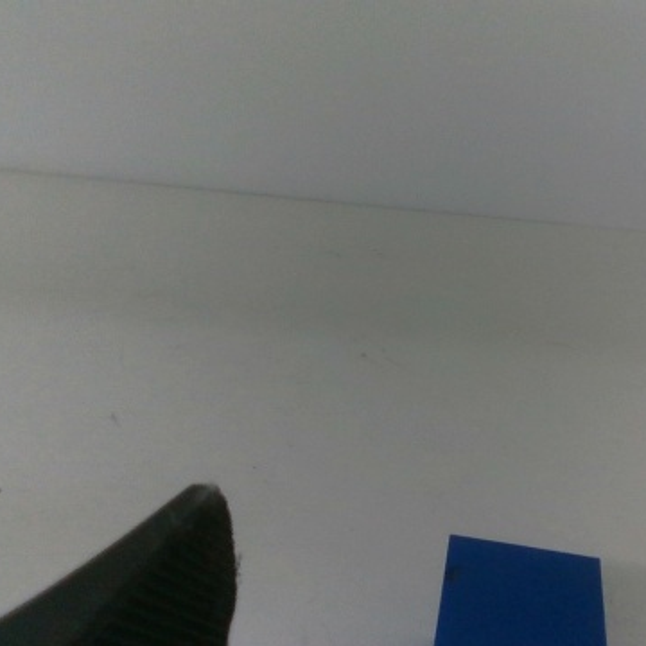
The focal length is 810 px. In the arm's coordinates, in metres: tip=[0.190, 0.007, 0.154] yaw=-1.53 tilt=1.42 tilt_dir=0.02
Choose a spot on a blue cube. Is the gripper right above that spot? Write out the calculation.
Blue cube: pixel (521, 589)
Spot straight below the gripper: below the picture
Gap right in the picture: about 0.032 m
Gap up in the picture: about 0.093 m
Picture right, in the arm's axes = (cos(yaw), sin(yaw)) = (cos(-1.53), sin(-1.53)) = (0.041, -0.999)
Picture up, in the arm's axes = (-sin(yaw), cos(yaw)) = (0.999, 0.041)
Move = gap right * picture right + gap up * picture up = 0.032 * (0.041, -0.999) + 0.093 * (0.999, 0.041) = (0.094, -0.028) m
Goal = tip + move = (0.190, 0.007) + (0.094, -0.028) = (0.284, -0.021) m
Distance to move = sqrt(0.094^2 + (-0.028)^2) = 0.098 m
Lined up (within 0.02 m)? 0.098 >= 0.02, so no
